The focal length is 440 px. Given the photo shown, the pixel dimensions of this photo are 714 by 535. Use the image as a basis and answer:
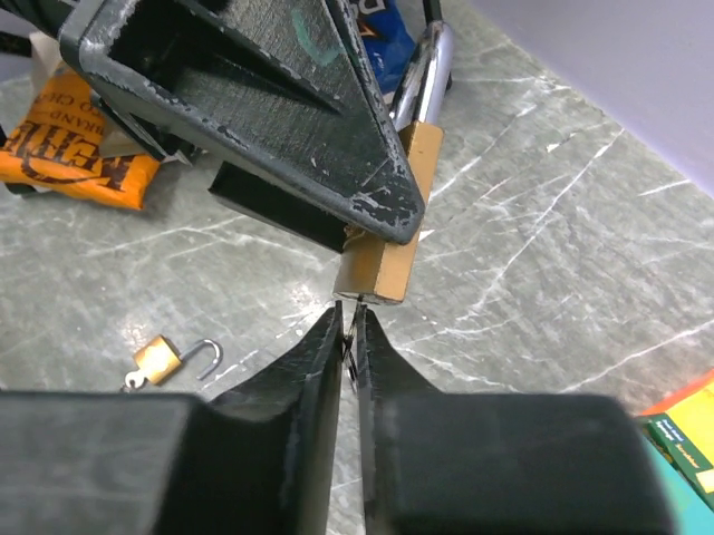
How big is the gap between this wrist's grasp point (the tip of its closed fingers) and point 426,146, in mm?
62

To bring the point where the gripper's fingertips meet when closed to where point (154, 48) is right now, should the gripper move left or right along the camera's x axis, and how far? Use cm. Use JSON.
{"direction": "left", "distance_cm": 4.3}

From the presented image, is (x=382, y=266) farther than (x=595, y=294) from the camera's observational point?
No

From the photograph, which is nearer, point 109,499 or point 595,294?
point 109,499

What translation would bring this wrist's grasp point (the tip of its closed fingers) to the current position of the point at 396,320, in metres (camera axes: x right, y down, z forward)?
(0.036, 0.035, 0.278)

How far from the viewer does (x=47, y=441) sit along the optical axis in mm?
32

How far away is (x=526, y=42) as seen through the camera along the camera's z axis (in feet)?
1.891

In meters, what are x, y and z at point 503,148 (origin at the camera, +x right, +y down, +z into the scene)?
(0.162, -0.136, 0.511)

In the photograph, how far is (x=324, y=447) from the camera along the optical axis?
0.090 m

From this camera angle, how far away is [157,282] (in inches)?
17.59

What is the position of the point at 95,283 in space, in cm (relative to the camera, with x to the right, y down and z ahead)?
(-27.7, 1.9, 44.7)

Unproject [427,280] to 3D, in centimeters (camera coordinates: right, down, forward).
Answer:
(6.3, 1.5, 44.4)

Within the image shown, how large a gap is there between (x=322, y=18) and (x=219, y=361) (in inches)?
14.22

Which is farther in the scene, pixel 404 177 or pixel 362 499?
pixel 404 177

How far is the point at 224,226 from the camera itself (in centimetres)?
47.3

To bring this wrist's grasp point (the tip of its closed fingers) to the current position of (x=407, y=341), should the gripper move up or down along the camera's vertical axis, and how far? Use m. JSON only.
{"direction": "down", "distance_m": 0.054}

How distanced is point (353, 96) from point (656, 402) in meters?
0.420

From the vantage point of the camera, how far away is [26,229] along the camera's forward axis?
1.561 feet

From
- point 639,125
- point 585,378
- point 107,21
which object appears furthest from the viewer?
point 639,125

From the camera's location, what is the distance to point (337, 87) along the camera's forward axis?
11.1 cm

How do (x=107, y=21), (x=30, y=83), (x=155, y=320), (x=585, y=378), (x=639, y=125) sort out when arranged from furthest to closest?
1. (x=30, y=83)
2. (x=639, y=125)
3. (x=155, y=320)
4. (x=585, y=378)
5. (x=107, y=21)

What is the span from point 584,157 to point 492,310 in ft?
0.736

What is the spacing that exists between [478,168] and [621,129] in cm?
18.8

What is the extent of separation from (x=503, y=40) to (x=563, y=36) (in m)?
0.082

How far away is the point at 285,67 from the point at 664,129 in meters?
0.537

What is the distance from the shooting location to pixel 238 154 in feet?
0.329

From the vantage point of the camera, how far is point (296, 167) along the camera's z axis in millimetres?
109
